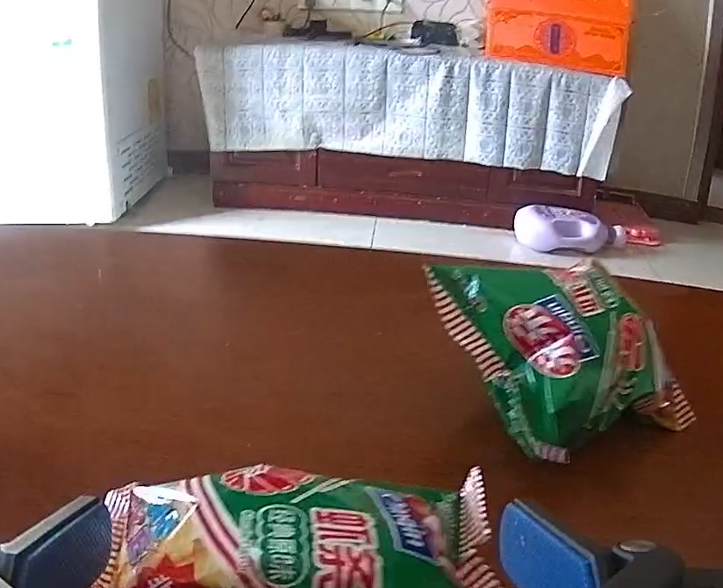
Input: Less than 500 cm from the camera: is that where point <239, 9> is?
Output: Yes.
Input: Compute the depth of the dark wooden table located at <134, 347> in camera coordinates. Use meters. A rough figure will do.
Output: ~0.38 m.
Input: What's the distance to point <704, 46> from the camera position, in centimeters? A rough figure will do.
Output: ~202 cm.
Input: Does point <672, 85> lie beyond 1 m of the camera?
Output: Yes.
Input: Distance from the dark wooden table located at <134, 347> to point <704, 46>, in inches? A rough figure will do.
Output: ~92 in.
